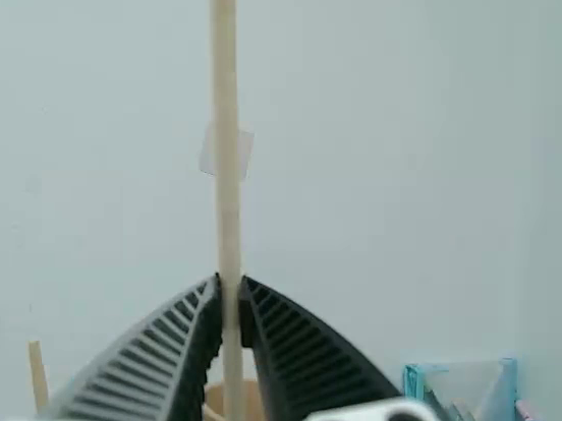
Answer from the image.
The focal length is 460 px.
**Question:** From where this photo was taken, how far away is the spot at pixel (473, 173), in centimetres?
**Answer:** Around 59.5 centimetres

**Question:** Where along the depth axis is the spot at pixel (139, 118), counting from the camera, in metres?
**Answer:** Around 0.501 metres

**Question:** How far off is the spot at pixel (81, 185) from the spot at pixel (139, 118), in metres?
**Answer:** Around 0.097 metres

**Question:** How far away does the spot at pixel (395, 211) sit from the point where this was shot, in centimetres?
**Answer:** Around 58.6 centimetres

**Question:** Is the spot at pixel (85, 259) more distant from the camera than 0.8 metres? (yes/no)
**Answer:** No

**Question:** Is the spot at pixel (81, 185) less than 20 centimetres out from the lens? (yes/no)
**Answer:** No

